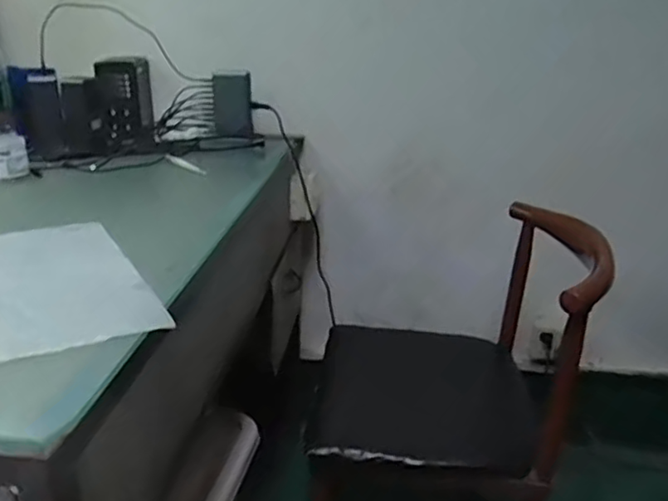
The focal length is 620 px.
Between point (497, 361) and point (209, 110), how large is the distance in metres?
0.703

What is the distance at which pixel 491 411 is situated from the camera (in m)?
1.195

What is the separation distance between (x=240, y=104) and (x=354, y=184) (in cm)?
27.4

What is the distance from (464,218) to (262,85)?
477 mm

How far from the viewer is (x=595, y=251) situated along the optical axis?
990 mm

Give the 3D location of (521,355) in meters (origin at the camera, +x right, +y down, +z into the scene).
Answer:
(0.399, 0.224, 1.331)

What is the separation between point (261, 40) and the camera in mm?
1201

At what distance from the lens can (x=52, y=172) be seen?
0.928m

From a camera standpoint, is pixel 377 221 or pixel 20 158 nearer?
pixel 20 158

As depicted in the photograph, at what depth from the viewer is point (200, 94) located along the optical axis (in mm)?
1145

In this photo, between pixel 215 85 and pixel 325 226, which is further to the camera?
pixel 325 226

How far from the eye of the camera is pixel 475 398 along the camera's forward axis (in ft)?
3.903

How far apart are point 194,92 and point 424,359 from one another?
655mm

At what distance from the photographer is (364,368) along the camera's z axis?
1187 millimetres

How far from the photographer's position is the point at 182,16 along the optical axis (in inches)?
47.61

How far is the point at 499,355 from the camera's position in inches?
44.89

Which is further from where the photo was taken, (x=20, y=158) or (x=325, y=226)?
(x=325, y=226)

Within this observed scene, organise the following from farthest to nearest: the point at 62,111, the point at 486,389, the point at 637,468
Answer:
1. the point at 637,468
2. the point at 486,389
3. the point at 62,111

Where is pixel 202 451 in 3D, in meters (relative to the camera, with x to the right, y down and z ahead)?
(-0.177, 0.271, 0.839)

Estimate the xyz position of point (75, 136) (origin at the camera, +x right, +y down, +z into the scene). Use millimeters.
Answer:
(-453, -200, 1091)

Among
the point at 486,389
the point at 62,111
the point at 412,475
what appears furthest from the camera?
the point at 486,389

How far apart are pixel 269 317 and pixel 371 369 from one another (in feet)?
0.951

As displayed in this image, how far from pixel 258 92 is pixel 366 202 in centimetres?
31.0
